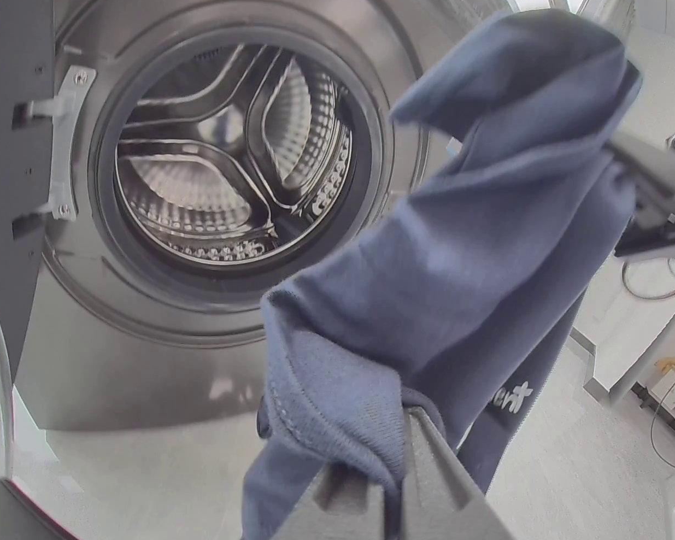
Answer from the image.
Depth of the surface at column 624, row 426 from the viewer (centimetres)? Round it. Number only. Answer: 103
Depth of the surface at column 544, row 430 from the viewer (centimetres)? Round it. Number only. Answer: 83
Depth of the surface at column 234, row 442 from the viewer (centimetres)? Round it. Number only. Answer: 49
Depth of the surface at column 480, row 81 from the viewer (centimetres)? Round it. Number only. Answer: 8
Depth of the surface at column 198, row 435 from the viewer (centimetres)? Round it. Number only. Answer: 47
